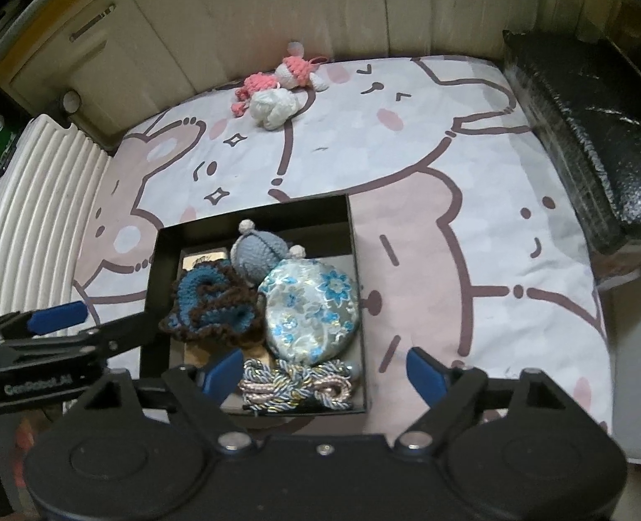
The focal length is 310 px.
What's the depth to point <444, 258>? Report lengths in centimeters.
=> 28.5 centimeters
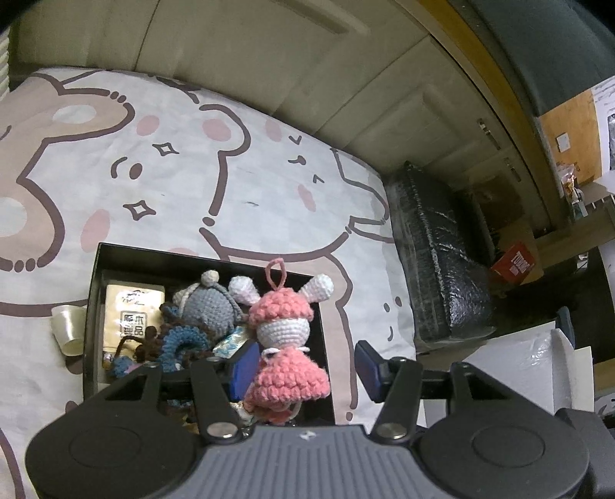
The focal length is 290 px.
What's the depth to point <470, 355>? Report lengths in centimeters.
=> 57.8 centimeters
